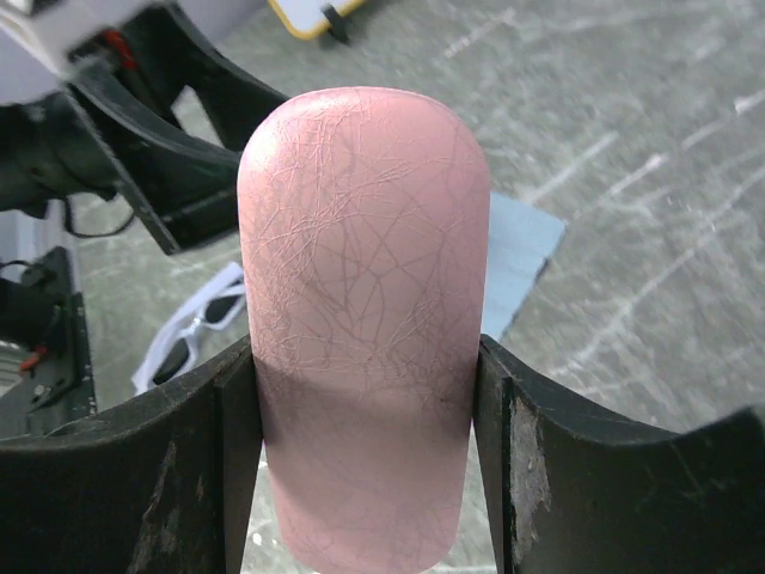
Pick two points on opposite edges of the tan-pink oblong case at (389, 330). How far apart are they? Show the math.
True size ≈ 5.9 cm
Opposite edges: (250, 330), (478, 330)
Size in the image = 478 - 250 = 228 px
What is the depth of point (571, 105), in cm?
39.5
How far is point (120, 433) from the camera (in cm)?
6.8
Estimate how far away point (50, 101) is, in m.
0.26
